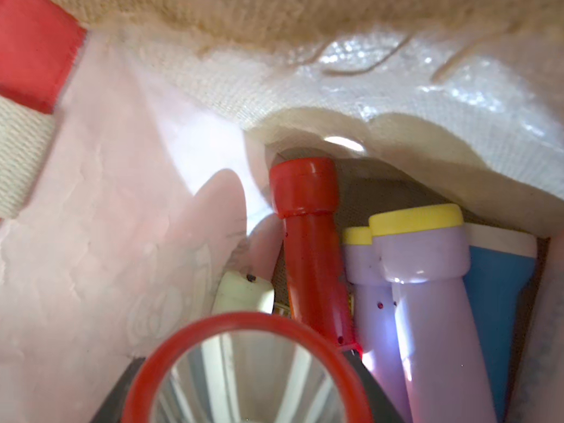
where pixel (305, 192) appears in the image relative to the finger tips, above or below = above
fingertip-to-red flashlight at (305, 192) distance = 147 mm
